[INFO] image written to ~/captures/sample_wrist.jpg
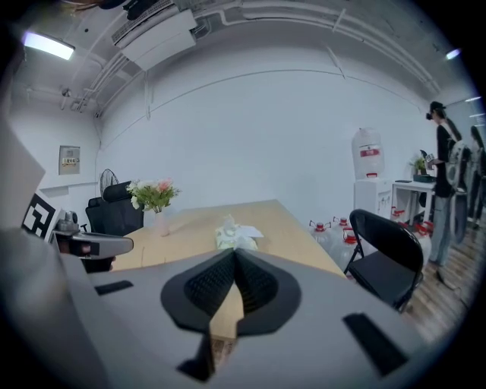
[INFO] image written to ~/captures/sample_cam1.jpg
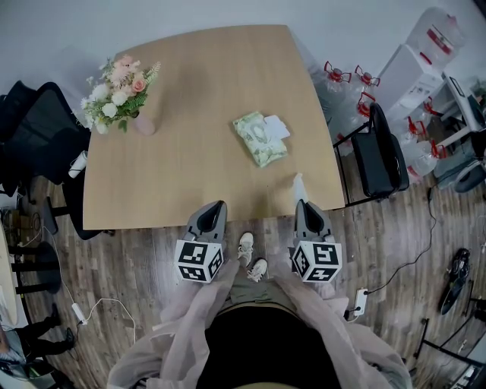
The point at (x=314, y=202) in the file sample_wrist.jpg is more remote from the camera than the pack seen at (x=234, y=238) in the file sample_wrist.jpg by 64 cm.
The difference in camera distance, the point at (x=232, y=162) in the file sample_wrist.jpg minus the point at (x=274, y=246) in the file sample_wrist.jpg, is 70 cm.
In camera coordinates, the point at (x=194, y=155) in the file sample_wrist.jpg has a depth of 108 cm.
